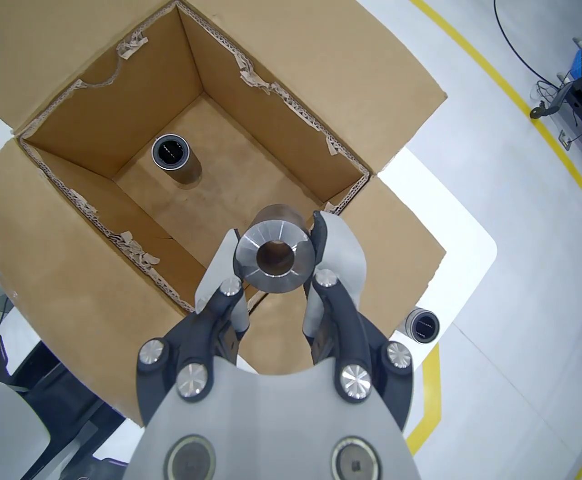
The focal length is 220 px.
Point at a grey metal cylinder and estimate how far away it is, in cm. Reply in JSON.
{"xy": [173, 154], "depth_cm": 31.5}
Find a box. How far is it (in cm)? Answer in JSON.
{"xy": [292, 102], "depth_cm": 23.0}
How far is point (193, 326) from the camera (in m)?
0.076
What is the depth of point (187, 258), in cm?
32.0
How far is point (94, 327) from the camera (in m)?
0.194
